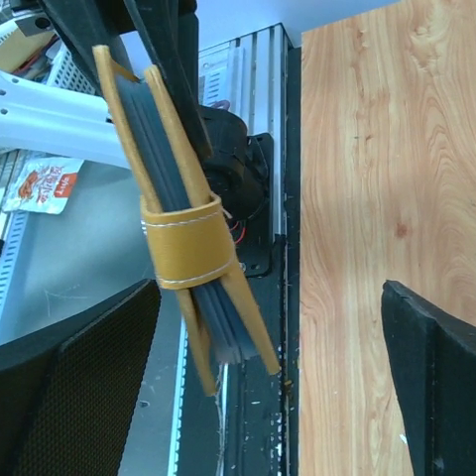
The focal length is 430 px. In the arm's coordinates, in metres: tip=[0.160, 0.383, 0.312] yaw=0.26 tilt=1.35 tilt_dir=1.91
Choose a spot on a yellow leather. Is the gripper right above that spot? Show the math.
Yellow leather: pixel (189, 240)
Spot straight below the gripper: (269, 291)
Gap right in the picture ≈ -0.006 m
Gap up in the picture ≈ 0.002 m
Picture right, in the arm's axes = (cos(yaw), sin(yaw)) = (cos(0.26), sin(0.26)) = (0.966, 0.257)
Picture up, in the arm's axes = (-sin(yaw), cos(yaw)) = (-0.257, 0.966)
Move = gap right × picture right + gap up × picture up = -0.006 × (0.966, 0.257) + 0.002 × (-0.257, 0.966) = (-0.006, 0.000) m
Target = tip + move = (0.160, 0.383) + (-0.006, 0.000) = (0.154, 0.383) m
Length of the move = √((-0.006)² + 0.000²) = 0.006 m
Lined up (within 0.02 m)? 0.006 < 0.02, so yes
